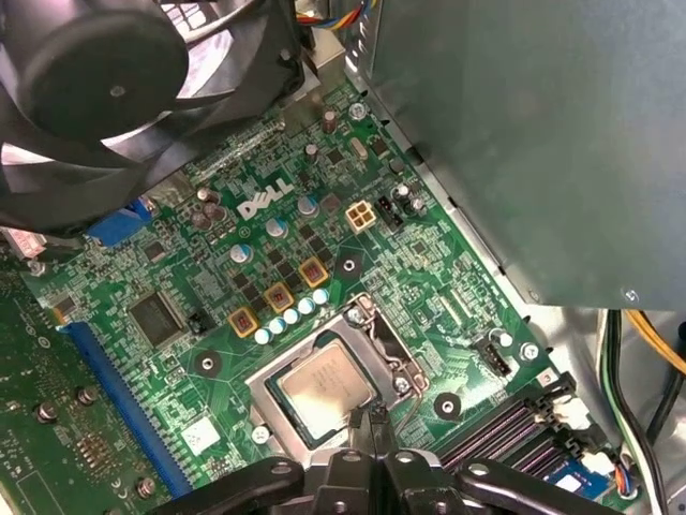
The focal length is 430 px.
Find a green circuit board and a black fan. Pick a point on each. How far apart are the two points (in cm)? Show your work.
Green circuit board: at (430, 284), depth: about 19.0 cm
Black fan: at (93, 70), depth: about 8.7 cm
Gap across the image: about 10.4 cm
Depth gap = 19.0 - 8.7 = 10.3 cm
Distance = sqrt(gap across the image^2 + depth gap^2) = sqrt(10.4^2 + 10.3^2) = 14.6 cm
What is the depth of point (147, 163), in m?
0.137
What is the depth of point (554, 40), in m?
0.092
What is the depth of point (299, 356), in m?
0.182
